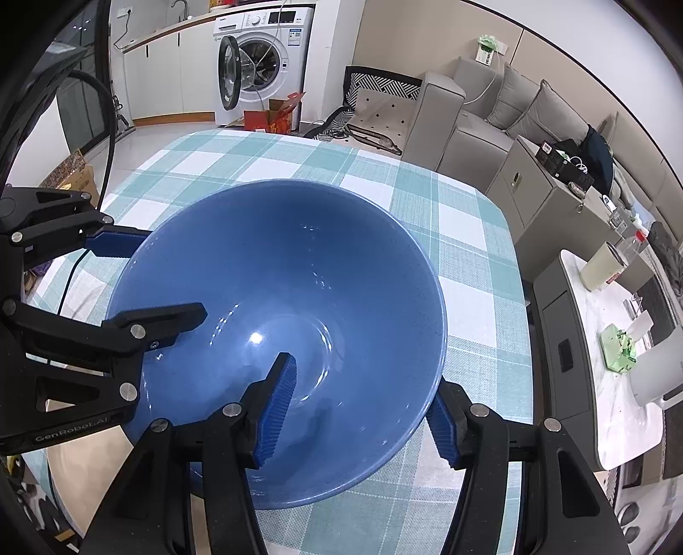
> Camera distance of the spot at (335, 118) (inches)? A rough figure will do. Reply in plain English.
I'd say 58 inches.
> In this photo, does the spot at (333, 257) lie less than 3 inches from the point the shot was taken from?
no
> quick q: the spot at (555, 221) farther from cam than the spot at (416, 337)?
yes
